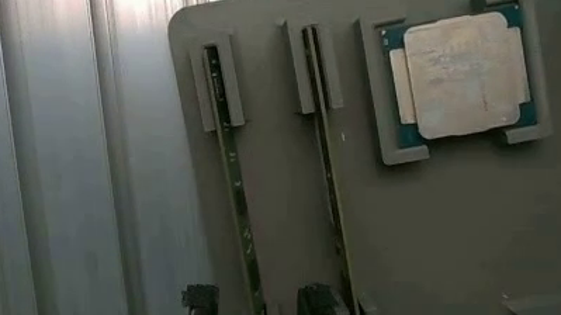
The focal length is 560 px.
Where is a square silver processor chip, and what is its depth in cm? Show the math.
Position in the image: (461, 80)
Edges: (396, 86), (525, 65)
Size in the image = √((525 - 396)² + (86 - 65)²) = 131 px
True size ≈ 4.9 cm
Distance = focal length · true size / size in the image = 560 · 4.9 / 131 = 20.9 cm
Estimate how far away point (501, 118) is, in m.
0.207
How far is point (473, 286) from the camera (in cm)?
22.4
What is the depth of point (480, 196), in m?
0.221
